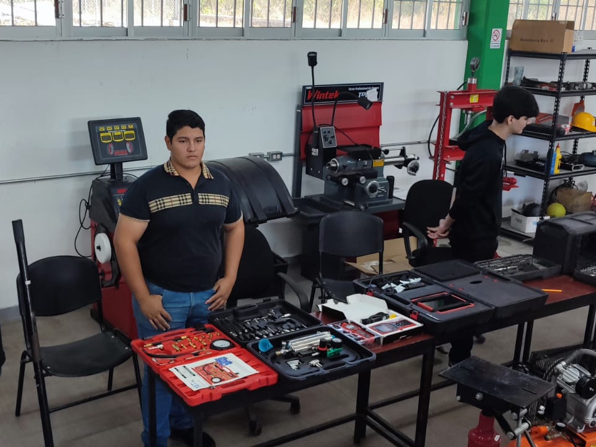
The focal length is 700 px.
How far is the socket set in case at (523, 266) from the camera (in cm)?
307.8
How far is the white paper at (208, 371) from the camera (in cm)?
211.9
